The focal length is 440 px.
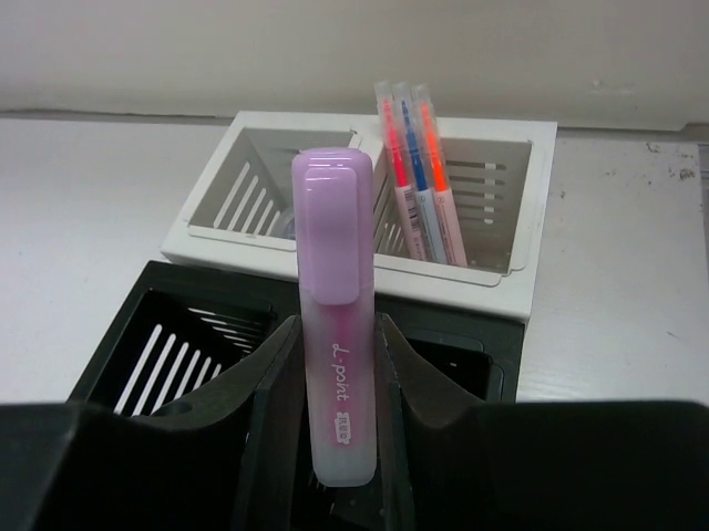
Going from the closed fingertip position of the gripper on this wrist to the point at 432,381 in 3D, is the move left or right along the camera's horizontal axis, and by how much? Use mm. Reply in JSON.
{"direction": "right", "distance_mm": 21}

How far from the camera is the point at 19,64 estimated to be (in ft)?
1.82

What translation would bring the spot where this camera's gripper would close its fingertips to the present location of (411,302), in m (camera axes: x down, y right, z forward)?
(-0.005, 0.028, 0.036)

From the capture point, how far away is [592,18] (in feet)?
1.01

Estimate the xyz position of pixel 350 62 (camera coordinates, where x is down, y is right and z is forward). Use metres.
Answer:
(-0.191, -0.006, 0.402)

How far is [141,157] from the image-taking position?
49.6 centimetres

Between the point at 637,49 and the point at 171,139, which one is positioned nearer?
the point at 637,49

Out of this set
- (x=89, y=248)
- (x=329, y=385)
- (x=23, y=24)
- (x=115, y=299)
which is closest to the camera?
(x=329, y=385)

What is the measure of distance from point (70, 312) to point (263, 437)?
0.41m

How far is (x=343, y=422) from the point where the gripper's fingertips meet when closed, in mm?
33

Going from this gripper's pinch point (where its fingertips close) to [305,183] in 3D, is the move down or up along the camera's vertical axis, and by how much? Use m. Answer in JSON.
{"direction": "up", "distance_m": 0.044}

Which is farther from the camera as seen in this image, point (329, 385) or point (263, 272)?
point (263, 272)

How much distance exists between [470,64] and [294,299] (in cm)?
28.3

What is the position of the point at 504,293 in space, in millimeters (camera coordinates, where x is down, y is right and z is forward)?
(10, 59, 175)

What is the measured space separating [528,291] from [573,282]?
0.16 m

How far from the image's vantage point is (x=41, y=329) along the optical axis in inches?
15.60

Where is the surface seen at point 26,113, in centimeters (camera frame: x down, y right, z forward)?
(-22.5, -47.8, 62.6)

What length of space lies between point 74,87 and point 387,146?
1.748ft

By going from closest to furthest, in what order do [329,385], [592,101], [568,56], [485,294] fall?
1. [329,385]
2. [485,294]
3. [568,56]
4. [592,101]

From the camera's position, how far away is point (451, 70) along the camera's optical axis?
1.240 feet

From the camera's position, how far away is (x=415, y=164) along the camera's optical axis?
231 millimetres

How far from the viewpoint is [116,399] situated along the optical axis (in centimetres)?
20.7

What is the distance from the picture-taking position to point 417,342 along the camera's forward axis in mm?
177

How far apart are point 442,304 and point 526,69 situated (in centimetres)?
27.2

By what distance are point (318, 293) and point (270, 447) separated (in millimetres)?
58

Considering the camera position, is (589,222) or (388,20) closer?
(589,222)

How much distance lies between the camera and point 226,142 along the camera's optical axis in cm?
26.4
